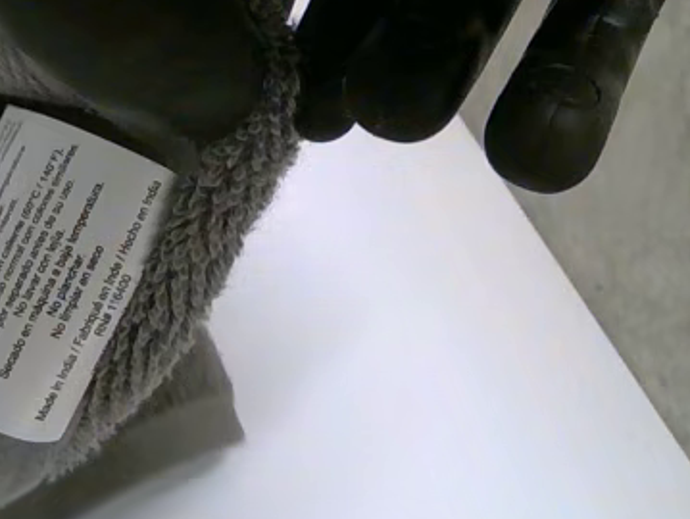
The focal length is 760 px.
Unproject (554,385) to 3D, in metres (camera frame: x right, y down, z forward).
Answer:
(0.163, 0.097, 0.611)

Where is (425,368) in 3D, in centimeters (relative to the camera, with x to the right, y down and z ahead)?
(5.5, 7.4, 53.1)

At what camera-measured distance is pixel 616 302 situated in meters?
0.684

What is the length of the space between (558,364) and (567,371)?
1.1 centimetres

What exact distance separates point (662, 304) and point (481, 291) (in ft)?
0.570

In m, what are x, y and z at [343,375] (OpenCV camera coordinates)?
(-0.002, 0.072, 0.484)

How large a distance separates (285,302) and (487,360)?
0.180 m

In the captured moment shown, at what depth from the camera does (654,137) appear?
0.631 metres

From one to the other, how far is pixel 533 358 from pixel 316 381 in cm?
21.7

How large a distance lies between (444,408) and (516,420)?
6.9 cm

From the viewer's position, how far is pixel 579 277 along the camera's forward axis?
0.694 m

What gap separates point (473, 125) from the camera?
0.699 metres

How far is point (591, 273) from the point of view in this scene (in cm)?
68.8

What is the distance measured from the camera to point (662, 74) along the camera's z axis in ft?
2.015

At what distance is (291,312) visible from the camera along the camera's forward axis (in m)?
0.475

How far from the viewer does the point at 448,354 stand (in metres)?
0.552

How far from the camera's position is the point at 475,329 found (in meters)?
0.582

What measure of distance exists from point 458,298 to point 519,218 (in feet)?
0.464
